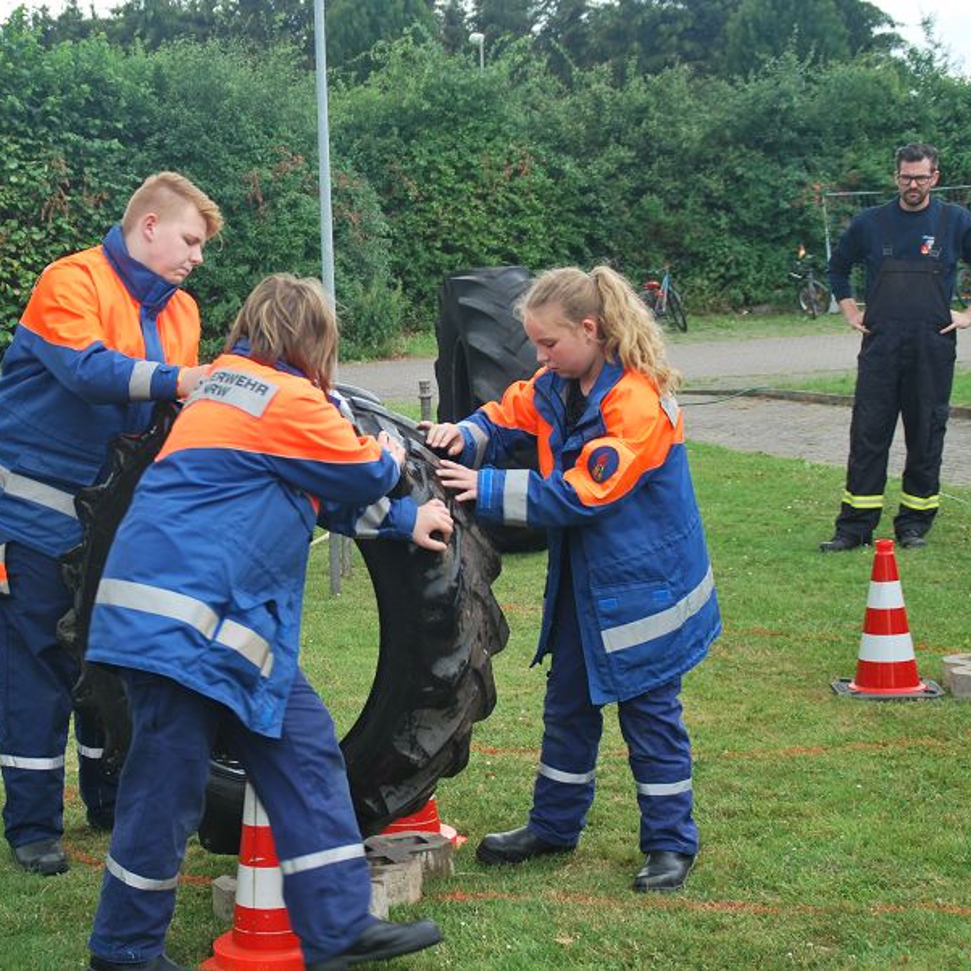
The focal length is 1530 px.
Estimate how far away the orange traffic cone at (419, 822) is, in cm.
473.4
